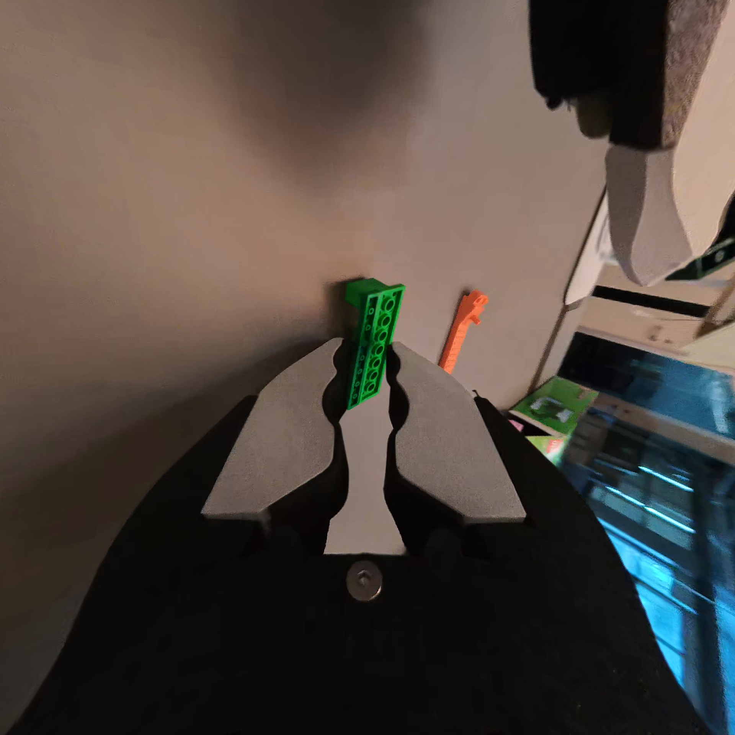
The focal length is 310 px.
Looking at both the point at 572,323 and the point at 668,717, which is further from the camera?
the point at 572,323

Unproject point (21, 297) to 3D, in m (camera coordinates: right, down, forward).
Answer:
(-0.076, -0.015, 0.067)

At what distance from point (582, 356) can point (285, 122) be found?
165.00 inches

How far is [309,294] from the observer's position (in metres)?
0.122

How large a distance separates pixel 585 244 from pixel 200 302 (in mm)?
457

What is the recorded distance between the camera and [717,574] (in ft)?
11.806

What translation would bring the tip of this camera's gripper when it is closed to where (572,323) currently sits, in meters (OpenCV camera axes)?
(0.356, -0.067, 0.393)

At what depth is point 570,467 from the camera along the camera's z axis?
12.139 ft

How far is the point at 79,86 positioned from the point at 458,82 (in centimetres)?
14.0

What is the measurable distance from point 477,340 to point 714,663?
5.357 m

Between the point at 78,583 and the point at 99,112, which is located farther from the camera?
the point at 78,583

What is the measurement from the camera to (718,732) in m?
2.753

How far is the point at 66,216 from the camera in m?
0.068

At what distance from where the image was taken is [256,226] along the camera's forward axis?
0.097 m

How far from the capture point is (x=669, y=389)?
3082 mm

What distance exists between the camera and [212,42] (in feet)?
0.242

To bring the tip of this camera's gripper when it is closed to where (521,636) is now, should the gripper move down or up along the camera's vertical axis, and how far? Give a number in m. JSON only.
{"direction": "down", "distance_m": 0.048}

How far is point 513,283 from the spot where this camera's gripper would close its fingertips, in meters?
0.193

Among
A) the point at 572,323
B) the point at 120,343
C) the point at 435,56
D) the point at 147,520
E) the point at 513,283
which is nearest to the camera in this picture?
the point at 147,520

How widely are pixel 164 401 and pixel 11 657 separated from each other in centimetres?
8.8

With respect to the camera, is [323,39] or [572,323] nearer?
[323,39]

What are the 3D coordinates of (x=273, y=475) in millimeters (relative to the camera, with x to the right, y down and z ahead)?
(-21, 24, 70)

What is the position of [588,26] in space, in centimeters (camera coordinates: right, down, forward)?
(4.6, -7.2, 6.5)

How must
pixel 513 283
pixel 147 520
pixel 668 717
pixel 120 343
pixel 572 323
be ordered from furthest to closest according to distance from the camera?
1. pixel 572 323
2. pixel 513 283
3. pixel 120 343
4. pixel 147 520
5. pixel 668 717

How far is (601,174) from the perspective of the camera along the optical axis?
0.332 meters

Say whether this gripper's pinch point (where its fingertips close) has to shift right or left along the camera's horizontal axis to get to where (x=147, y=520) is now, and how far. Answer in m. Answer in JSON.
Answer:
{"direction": "left", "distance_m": 0.044}

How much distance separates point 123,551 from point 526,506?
0.257 ft
